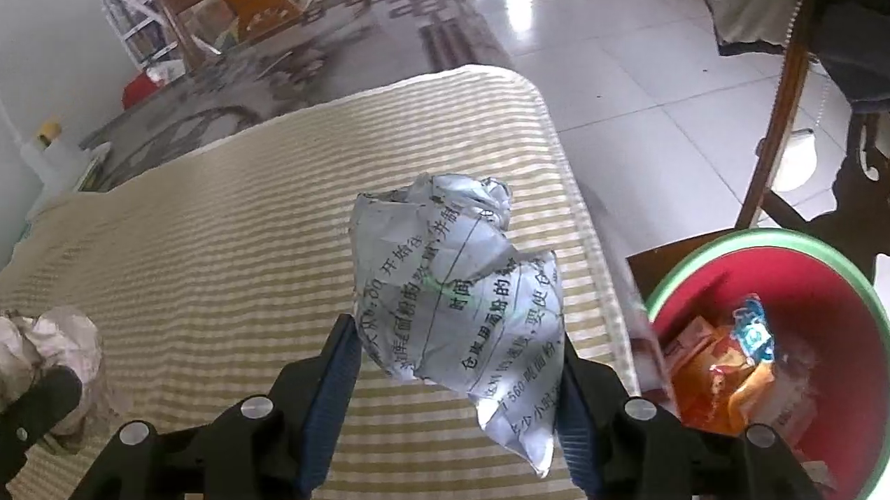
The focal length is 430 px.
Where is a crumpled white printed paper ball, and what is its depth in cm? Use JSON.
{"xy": [456, 303], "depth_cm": 9.6}
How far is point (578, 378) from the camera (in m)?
0.089
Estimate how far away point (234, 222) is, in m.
0.332
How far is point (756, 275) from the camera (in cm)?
29.4
